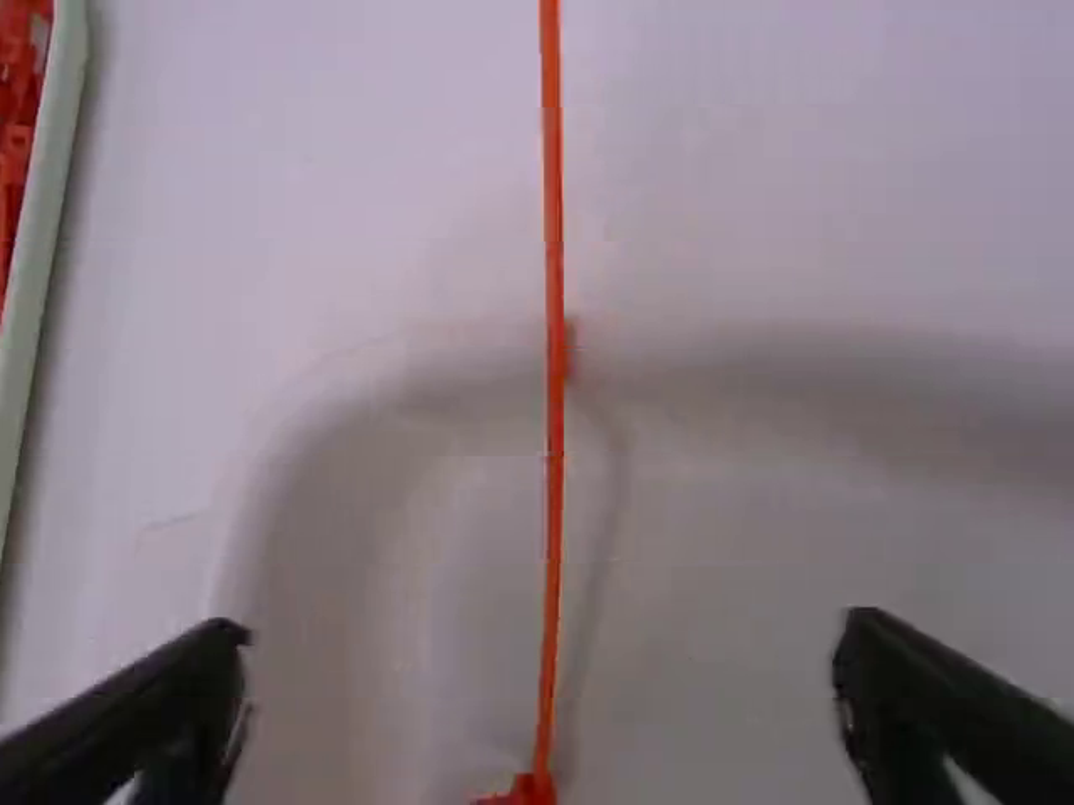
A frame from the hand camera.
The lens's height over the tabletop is 145mm.
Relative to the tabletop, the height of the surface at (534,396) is 23mm.
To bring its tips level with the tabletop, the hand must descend 51mm.
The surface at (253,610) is 34mm above the tabletop.
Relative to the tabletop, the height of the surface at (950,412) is 16mm.
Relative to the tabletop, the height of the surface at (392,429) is 25mm.
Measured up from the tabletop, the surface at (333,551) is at 18mm.
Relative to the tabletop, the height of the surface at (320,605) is 17mm.
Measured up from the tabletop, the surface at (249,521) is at 38mm.
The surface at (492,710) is 0mm above the tabletop.
